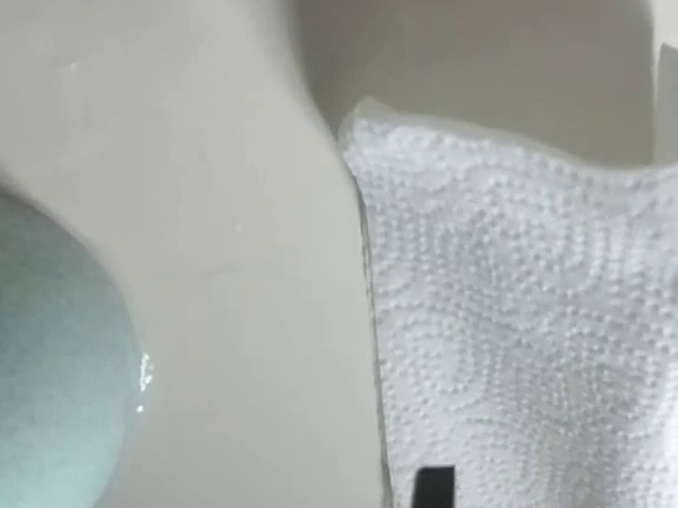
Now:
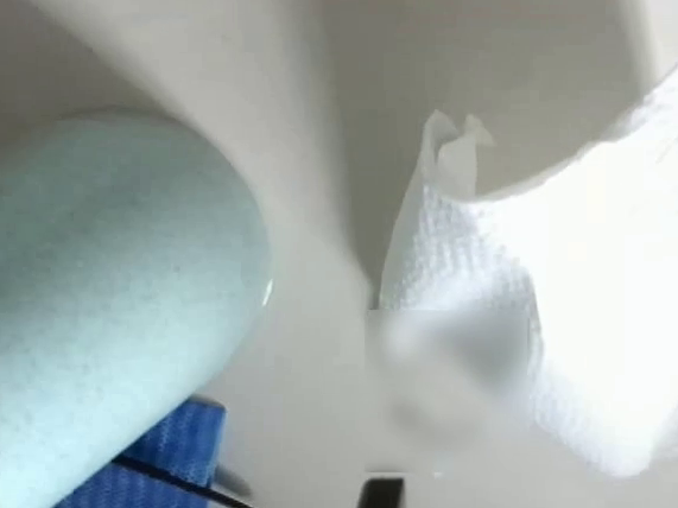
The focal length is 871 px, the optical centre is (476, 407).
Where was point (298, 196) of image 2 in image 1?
[53, 227]
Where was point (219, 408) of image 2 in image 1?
out of view
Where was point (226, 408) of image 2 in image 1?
out of view
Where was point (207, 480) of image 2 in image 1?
out of view
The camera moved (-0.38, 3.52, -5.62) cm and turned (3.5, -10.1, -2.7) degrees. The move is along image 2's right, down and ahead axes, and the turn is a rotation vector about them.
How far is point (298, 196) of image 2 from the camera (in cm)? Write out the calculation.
In image 1: (53, 227)
Lens distortion: small
With the camera's turn undone = (53, 227) rotated by (-3.5, 10.1, 2.7) degrees = (240, 277)
Parallax in y = 277 - 196 = 81 px
Pixels from centre = 277 - 407 = -130 px
Depth = (focal length * move down - pixels from centre * move ahead) / parallax = (871 * 3.52 - (-130) * (-5.62)) / 81 = (3065.92 - 730.6) / 81 = 2335.32 / 81 = 28.8 cm
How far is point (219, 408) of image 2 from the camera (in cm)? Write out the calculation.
In image 1: out of view, so can't triangulate
Estimated depth ≈ 32.0 cm
